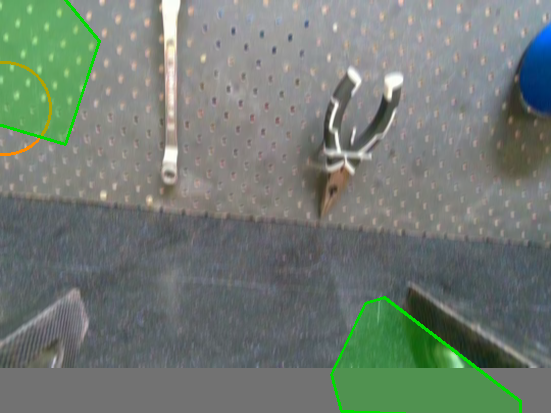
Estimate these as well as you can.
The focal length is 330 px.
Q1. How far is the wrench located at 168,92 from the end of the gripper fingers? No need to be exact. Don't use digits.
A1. twenty-five centimetres

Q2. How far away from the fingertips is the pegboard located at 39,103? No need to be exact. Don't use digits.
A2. thirty-two centimetres

